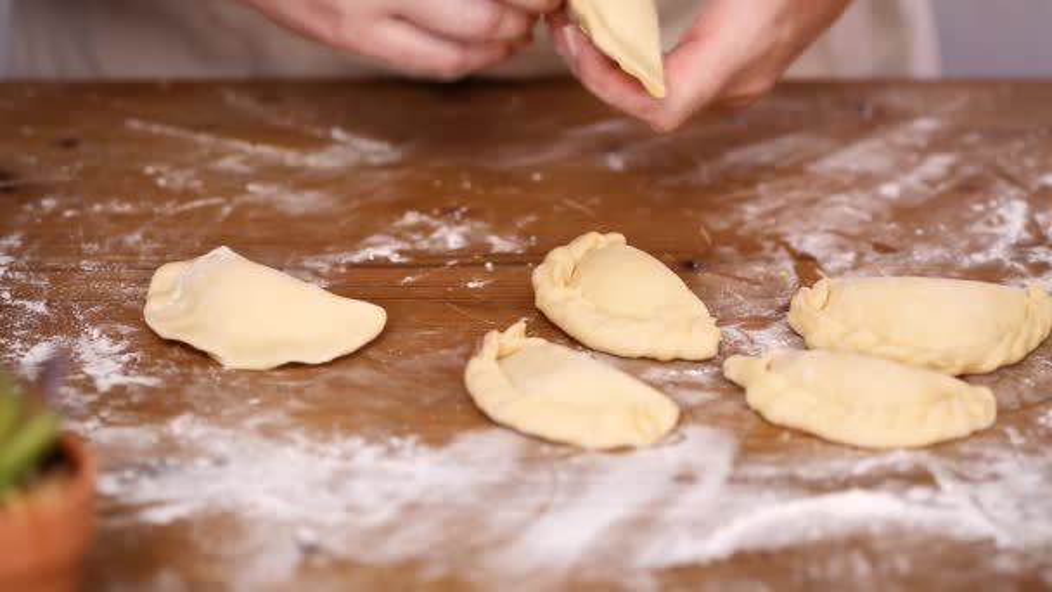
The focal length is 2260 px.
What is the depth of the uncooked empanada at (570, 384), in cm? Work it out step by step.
Edge pixels: (475, 351), (654, 444)
Real size ~ 8.8 cm
Apparent size = sqrt((654 - 475)**2 + (444 - 351)**2) = 202 px
Distance from the camera = focal length * real size / apparent size = 2260 * 8.8 / 202 = 98.5 cm
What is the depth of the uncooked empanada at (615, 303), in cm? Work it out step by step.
Edge pixels: (552, 249), (710, 358)
Real size ~ 9.0 cm
Apparent size = sqrt((710 - 552)**2 + (358 - 249)**2) = 192 px
Distance from the camera = focal length * real size / apparent size = 2260 * 9.0 / 192 = 105.9 cm
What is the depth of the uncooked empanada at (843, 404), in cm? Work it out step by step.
Edge pixels: (722, 370), (996, 420)
Real size ~ 12.2 cm
Apparent size = sqrt((996 - 722)**2 + (420 - 370)**2) = 279 px
Distance from the camera = focal length * real size / apparent size = 2260 * 12.2 / 279 = 98.8 cm
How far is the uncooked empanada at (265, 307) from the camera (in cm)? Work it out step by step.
Edge pixels: (157, 268), (361, 348)
Real size ~ 10.2 cm
Apparent size = sqrt((361 - 157)**2 + (348 - 268)**2) = 219 px
Distance from the camera = focal length * real size / apparent size = 2260 * 10.2 / 219 = 105.3 cm
